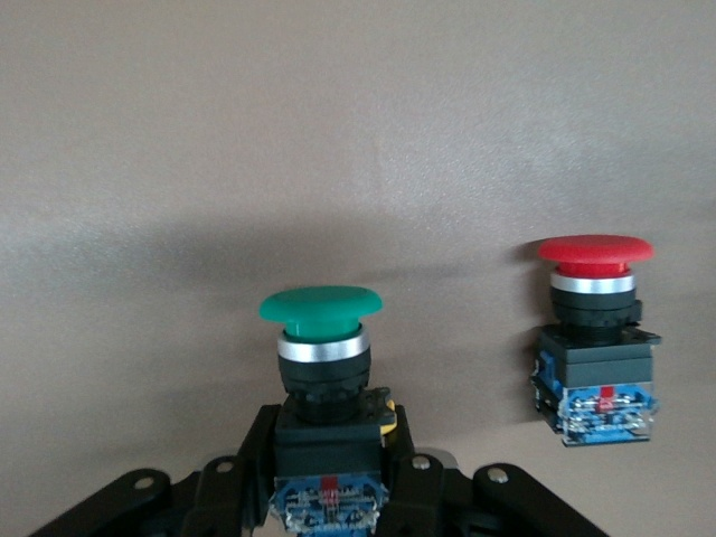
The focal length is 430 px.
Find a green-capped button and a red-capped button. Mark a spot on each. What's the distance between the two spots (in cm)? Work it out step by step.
Green-capped button: at (321, 313), depth ≈ 12.9 cm
Red-capped button: at (585, 256), depth ≈ 15.3 cm
Offset in the image plane ≈ 9.3 cm
Depth offset = 15.3 - 12.9 = 2.4 cm
Straight-line distance = sqrt(offset in the image plane^2 + depth offset^2) = sqrt(9.3^2 + 2.4^2) = 9.6 cm
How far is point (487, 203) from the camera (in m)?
0.178
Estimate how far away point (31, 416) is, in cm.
19.0
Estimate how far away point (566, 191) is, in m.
0.177
